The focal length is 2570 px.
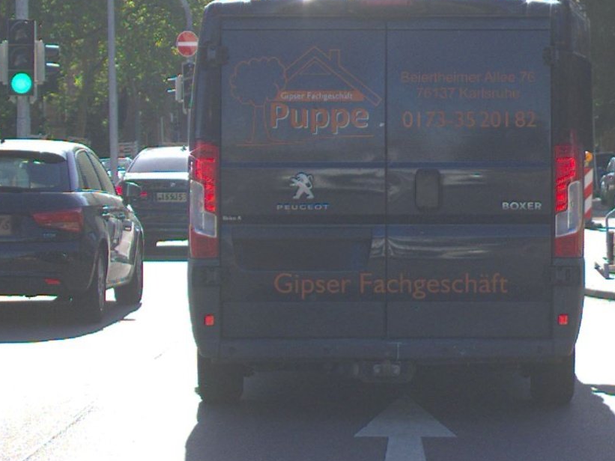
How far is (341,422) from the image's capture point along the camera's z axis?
13215mm

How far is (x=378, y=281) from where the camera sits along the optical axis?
41.4 feet

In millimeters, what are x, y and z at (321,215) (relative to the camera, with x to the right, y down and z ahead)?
(70, -74, 12631)

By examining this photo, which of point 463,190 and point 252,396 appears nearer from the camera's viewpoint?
point 463,190

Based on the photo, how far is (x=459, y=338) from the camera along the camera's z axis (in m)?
12.7

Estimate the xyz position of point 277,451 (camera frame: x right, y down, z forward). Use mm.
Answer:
(-137, 1021, 12014)

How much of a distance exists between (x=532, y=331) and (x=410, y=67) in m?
1.43

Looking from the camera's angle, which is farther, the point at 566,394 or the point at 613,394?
the point at 613,394

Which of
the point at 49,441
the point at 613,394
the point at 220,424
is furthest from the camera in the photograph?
the point at 613,394

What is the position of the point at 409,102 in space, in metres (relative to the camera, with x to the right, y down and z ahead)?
(0.50, -0.63, 12.65)

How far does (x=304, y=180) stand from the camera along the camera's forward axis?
41.5 ft

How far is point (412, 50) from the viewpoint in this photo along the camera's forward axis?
1260 cm

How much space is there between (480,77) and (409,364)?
4.75ft

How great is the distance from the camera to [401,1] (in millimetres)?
13855

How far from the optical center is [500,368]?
12.5m

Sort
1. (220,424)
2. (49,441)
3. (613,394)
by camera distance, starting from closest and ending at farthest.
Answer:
1. (49,441)
2. (220,424)
3. (613,394)

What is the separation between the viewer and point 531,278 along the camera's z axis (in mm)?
12635

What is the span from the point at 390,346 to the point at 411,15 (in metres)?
1.63

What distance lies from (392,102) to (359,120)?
0.18 meters

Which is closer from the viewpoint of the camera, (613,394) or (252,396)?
(252,396)

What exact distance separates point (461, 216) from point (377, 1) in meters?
1.13

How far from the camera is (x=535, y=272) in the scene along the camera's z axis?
41.5 feet

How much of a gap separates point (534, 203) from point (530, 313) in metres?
0.54
